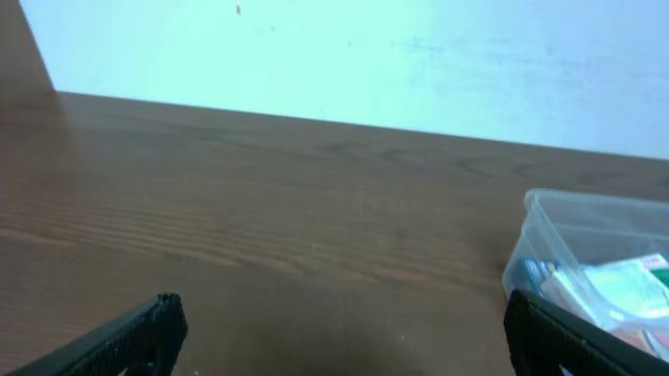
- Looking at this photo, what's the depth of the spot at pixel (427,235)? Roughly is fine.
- 38 cm
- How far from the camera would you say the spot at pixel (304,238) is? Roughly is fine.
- 36 cm
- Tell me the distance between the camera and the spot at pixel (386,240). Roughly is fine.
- 37 cm
